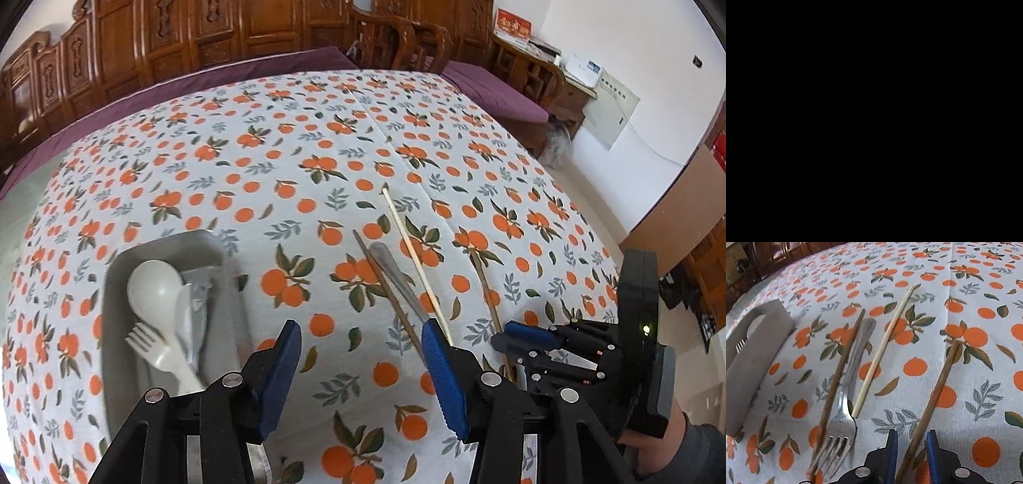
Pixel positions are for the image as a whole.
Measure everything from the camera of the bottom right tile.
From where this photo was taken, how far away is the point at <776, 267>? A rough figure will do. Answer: About 61 inches
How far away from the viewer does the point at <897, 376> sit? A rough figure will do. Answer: About 6 inches
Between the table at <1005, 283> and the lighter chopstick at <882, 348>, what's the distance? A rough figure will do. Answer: About 8 inches
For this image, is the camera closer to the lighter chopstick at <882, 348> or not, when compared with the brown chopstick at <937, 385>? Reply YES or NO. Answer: NO
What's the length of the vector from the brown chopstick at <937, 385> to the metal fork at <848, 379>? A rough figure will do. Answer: About 3 inches
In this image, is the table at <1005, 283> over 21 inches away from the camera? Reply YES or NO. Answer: NO
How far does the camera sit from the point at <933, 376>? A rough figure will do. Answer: About 6 inches
